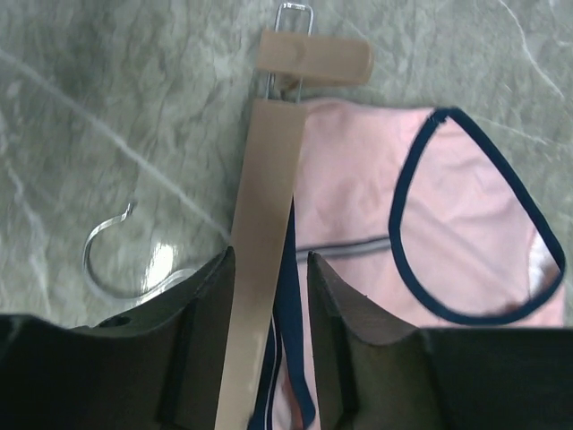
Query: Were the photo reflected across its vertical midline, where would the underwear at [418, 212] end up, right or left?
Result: left
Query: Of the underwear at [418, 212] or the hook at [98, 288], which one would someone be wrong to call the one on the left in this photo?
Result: the underwear
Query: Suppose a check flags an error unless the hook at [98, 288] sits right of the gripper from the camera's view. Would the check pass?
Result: no
